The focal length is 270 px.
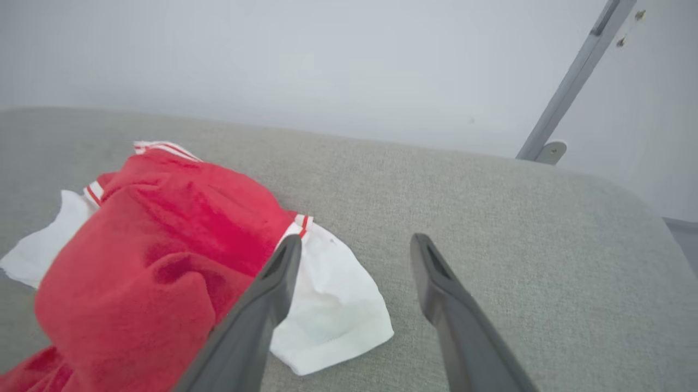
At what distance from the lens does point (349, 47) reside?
40.7 cm

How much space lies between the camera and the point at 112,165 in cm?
32.8

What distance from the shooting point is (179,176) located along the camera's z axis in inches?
8.32

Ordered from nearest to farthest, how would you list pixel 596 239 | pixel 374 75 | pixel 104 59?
pixel 596 239
pixel 374 75
pixel 104 59

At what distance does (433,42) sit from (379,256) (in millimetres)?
316

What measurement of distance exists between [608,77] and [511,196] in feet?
1.029

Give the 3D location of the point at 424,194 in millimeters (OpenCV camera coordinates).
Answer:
(83, 0, 295)

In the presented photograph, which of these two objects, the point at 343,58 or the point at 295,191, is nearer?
the point at 295,191

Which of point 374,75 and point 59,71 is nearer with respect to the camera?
point 374,75

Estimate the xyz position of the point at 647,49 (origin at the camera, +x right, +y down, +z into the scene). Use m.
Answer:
(0.432, -0.209, 0.367)

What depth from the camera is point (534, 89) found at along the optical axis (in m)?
0.403

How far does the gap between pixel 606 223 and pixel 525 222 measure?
3.71 inches

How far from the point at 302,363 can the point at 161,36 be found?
54.4 cm

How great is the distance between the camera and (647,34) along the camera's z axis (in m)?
0.353

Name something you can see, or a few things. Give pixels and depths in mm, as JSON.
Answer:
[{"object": "grey metal post", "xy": [573, 87], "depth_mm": 429}, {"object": "garment", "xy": [152, 250], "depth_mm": 155}]

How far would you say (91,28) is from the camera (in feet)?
1.502

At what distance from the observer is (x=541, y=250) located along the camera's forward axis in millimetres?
254

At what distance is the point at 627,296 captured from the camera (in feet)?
0.744
